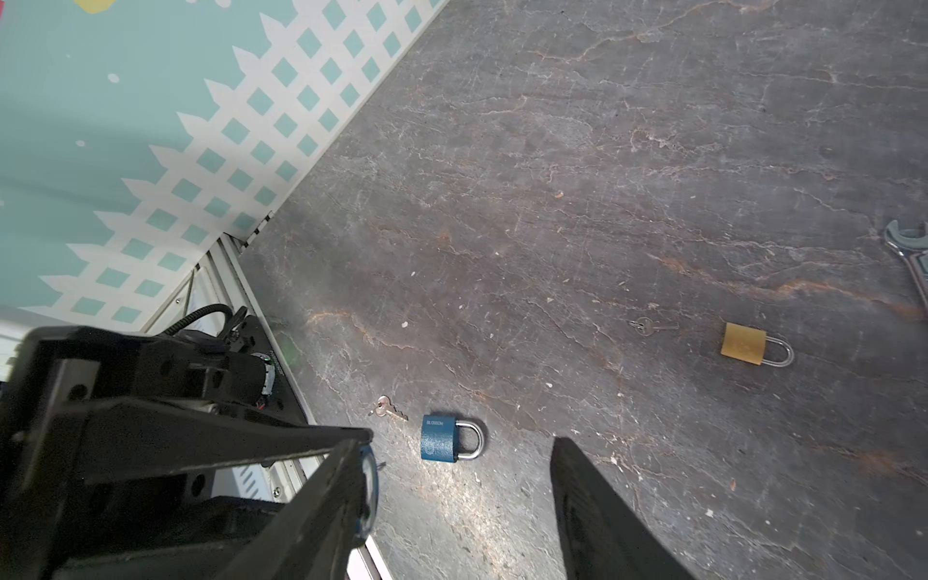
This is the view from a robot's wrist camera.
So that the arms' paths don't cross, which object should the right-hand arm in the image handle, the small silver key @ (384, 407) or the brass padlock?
the brass padlock
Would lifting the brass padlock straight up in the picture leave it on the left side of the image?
no
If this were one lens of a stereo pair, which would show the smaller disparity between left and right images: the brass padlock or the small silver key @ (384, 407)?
the small silver key
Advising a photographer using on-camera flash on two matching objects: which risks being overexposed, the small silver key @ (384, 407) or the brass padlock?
the brass padlock
